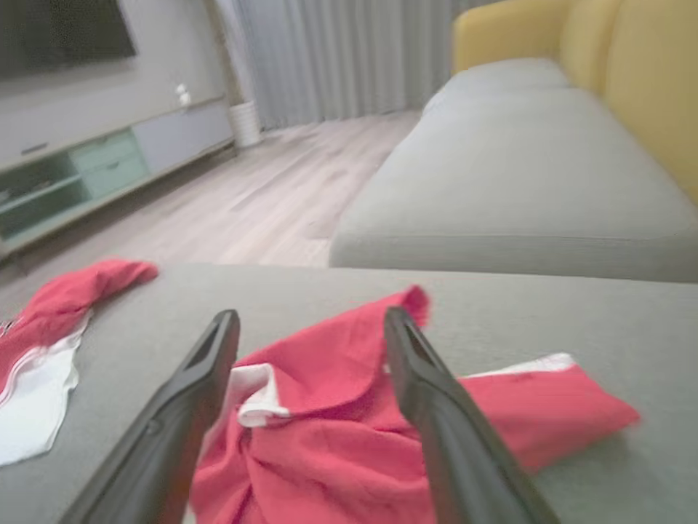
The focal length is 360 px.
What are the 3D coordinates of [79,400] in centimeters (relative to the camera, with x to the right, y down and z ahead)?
(-26.4, 13.5, 31.1)

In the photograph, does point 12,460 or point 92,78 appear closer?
point 12,460

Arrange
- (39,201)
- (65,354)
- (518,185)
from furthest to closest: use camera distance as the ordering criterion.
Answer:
(39,201) → (518,185) → (65,354)

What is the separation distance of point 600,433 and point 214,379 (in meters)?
0.21

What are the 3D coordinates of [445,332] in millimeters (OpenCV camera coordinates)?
(86, 64, 331)

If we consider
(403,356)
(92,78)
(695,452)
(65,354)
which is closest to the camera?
(403,356)

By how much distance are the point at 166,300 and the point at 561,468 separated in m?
0.46

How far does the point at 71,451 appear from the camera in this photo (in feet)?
0.86

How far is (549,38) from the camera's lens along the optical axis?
7.715ft

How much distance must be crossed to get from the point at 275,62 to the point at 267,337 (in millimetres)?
4148

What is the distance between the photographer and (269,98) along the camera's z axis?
158.84 inches

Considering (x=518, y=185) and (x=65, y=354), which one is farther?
(x=518, y=185)

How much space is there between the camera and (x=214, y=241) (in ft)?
5.26

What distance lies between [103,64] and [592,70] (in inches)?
110.44

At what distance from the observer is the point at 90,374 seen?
13.48 inches

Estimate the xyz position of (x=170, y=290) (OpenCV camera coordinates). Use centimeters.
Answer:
(-25.6, 4.0, 48.8)

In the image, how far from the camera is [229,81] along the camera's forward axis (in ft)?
10.96

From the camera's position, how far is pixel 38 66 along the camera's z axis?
74.39 inches

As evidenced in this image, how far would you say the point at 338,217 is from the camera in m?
1.62

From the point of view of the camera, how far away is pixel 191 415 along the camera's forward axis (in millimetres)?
74

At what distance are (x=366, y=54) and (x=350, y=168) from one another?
1899 millimetres

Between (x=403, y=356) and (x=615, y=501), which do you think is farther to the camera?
(x=615, y=501)

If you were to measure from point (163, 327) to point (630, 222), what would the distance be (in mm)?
638
